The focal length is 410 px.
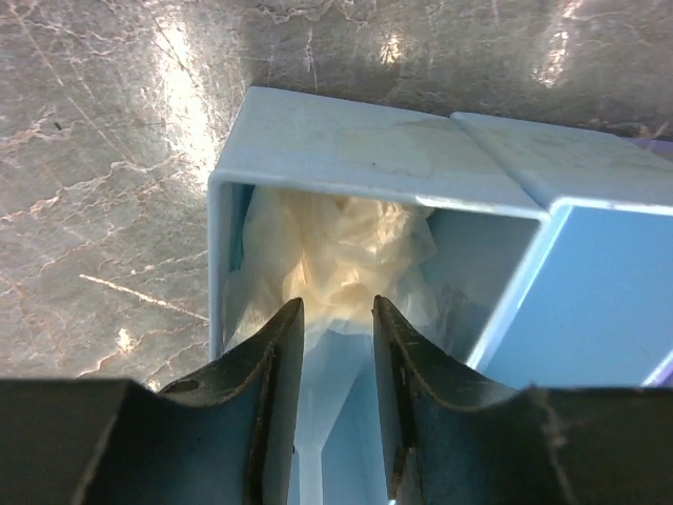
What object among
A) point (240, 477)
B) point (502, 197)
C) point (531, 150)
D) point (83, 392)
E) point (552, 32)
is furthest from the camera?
point (552, 32)

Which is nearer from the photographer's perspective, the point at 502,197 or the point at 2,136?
the point at 502,197

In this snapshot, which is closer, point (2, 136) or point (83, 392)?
point (83, 392)

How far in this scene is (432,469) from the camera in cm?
6.2

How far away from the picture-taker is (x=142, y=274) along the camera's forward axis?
17.5cm

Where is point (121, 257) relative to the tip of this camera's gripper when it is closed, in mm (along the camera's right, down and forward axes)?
(-89, -17, 19)

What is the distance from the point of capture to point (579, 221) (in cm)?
17.5

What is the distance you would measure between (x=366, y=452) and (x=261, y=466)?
0.482 ft

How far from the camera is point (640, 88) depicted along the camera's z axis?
158 millimetres

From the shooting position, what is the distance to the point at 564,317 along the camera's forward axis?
0.181 meters

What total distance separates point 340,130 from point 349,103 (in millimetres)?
35

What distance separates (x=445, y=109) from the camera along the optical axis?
5.97 inches

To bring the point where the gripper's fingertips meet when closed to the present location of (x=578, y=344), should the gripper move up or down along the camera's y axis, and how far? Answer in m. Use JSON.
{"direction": "down", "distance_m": 0.019}

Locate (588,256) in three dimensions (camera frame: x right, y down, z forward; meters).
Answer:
(0.102, 0.001, 0.169)

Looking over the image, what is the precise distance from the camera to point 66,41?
0.401 ft

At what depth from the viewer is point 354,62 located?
0.138 m

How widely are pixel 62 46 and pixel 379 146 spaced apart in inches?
4.01

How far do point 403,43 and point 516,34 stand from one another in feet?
0.131

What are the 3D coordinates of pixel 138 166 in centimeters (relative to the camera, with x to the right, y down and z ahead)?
(-7.4, -3.2, 14.8)

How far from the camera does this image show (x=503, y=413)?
3.7cm

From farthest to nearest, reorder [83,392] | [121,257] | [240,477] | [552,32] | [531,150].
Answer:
[121,257] > [552,32] > [531,150] > [240,477] > [83,392]

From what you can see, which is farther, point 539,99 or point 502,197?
point 539,99

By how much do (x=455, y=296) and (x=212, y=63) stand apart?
10.7cm

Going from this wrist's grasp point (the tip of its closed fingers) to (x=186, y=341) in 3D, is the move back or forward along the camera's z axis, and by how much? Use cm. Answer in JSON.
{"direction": "forward", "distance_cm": 5.2}

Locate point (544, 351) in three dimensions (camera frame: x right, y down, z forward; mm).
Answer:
(95, 46, 192)

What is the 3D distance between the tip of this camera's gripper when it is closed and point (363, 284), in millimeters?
12

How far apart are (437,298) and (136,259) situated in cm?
12.3
